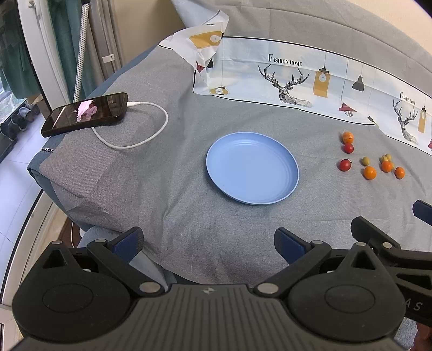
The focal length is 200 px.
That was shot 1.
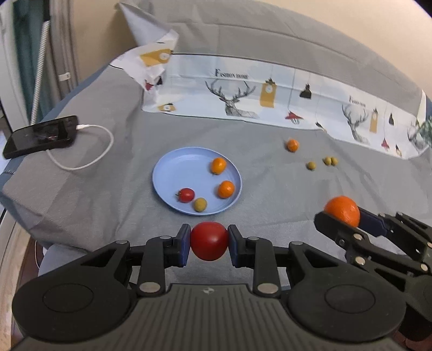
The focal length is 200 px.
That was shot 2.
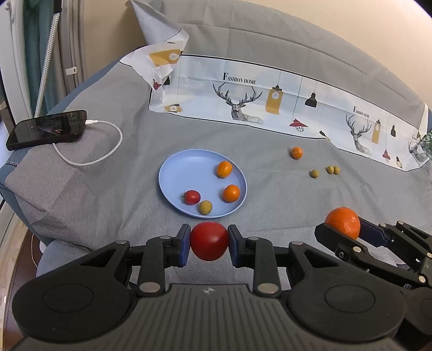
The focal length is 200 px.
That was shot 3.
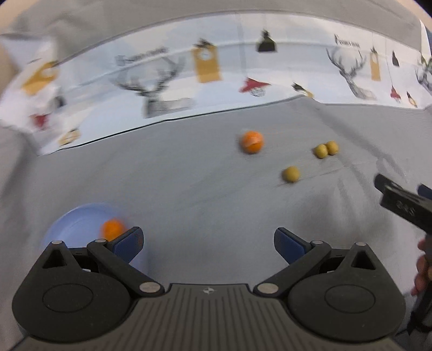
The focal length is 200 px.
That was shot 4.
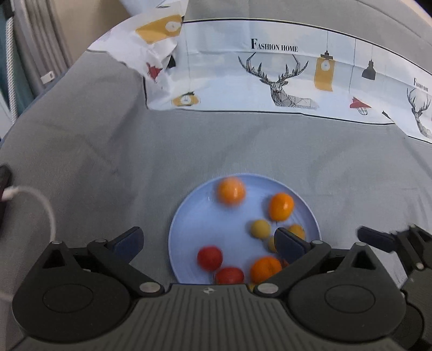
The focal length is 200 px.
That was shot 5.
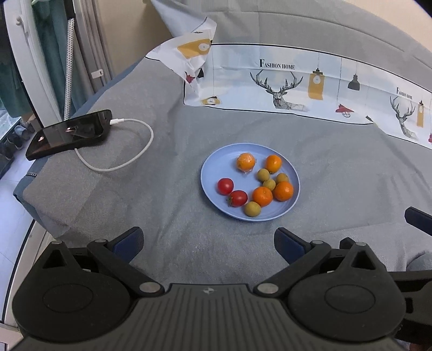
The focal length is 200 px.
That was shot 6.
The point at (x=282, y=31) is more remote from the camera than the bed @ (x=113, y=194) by 256 mm.
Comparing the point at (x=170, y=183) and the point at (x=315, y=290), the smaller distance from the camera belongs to the point at (x=315, y=290).
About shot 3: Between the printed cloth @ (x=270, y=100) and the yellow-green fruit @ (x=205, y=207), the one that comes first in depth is the yellow-green fruit.
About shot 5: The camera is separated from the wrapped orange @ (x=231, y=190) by 268 mm.
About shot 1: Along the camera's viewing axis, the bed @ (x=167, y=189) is 378 mm out.
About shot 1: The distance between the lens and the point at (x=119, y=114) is 270 mm.
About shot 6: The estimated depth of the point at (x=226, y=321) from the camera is 46 mm.
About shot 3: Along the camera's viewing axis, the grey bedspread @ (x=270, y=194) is 476 mm out.
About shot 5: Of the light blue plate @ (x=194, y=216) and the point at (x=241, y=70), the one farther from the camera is the point at (x=241, y=70).
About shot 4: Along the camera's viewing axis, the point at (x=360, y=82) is 475 mm out.
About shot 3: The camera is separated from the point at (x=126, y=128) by 398 mm.
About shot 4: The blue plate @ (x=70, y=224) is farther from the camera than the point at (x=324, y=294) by 216 mm.
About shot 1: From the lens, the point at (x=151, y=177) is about 341 mm away.
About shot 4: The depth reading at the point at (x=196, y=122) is 401 mm.
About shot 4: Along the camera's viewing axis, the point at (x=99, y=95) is 447 mm out.
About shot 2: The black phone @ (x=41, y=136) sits 247 mm from the camera.
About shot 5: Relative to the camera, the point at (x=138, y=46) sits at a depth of 335 mm.
